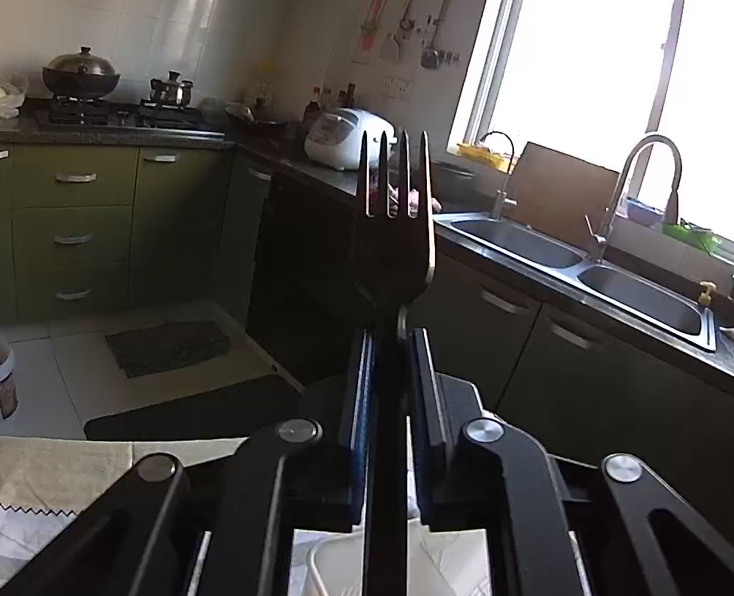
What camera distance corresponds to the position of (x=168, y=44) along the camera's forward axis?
5.467 ft

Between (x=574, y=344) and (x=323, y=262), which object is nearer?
(x=574, y=344)

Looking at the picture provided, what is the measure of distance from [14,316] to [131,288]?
0.50 meters

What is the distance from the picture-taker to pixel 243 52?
6.415 ft

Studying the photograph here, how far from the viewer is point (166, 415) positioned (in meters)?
1.32

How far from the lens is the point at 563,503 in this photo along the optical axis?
0.230ft

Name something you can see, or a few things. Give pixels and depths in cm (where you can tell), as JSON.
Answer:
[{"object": "lidded wok", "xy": [82, 71], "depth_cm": 117.6}, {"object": "dark fork", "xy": [395, 239], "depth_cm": 13.2}, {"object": "bright window", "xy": [669, 107]}]

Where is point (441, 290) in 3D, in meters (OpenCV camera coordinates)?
(0.181, -0.017, 1.084)

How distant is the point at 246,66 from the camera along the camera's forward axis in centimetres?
201.3

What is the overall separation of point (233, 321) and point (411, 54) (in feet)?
4.42

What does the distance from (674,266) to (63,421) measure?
195.2 cm

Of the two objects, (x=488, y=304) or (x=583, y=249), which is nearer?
(x=488, y=304)

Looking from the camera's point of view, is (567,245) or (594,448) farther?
(567,245)

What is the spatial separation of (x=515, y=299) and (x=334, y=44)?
5.083 feet

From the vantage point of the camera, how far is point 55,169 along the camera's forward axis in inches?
45.81

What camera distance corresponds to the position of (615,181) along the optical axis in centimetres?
119.5

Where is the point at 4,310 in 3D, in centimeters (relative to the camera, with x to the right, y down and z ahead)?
(-129.7, 9.9, 123.0)

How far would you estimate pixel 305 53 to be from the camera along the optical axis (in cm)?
195.4
